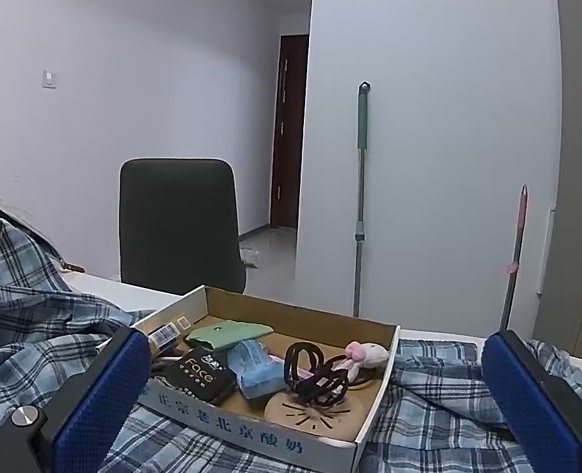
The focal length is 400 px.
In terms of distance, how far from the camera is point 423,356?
42.3cm

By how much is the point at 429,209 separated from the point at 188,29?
2.267 m

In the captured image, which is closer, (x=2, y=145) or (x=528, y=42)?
(x=528, y=42)

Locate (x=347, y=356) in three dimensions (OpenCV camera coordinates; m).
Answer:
(0.056, 0.121, 0.383)

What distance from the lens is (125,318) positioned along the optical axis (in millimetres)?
407

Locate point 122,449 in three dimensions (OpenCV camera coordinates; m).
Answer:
(-0.131, 0.164, 0.253)

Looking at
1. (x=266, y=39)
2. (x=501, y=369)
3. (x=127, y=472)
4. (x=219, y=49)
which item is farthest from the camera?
(x=266, y=39)

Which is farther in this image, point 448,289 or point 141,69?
point 141,69

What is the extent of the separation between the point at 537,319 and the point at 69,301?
1.439 metres

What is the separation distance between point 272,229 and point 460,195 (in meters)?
3.160

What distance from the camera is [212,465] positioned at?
0.825ft

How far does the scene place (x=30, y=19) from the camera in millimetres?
1373

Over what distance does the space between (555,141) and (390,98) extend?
2.044 feet

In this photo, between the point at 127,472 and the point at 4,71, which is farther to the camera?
the point at 4,71

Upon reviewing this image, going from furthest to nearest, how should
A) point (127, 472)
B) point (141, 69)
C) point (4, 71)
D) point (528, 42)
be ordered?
point (141, 69) > point (4, 71) > point (528, 42) > point (127, 472)

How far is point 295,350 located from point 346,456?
4.29 inches

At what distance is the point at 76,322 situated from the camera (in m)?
0.376

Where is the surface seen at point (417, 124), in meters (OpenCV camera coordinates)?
(0.445, -0.393, 1.309)

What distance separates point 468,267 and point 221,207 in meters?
0.889

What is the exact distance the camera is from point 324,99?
1.413 metres

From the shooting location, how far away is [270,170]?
4389 millimetres

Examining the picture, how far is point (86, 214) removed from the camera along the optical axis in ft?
6.666

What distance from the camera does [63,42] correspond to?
1.614 metres
